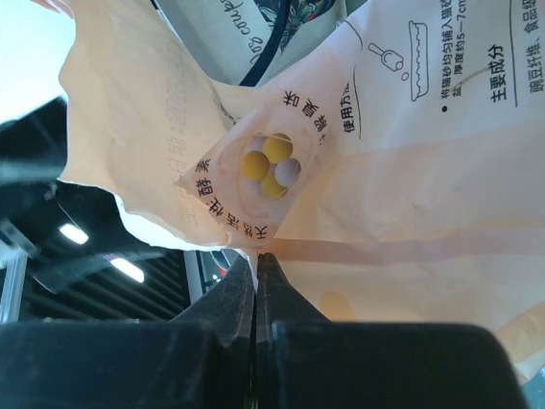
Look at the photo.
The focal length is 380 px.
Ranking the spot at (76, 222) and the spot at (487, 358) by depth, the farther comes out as the spot at (76, 222).
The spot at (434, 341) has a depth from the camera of 3.3 cm.
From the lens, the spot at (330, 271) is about 14.6 cm away.
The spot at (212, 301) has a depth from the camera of 8.8 cm.
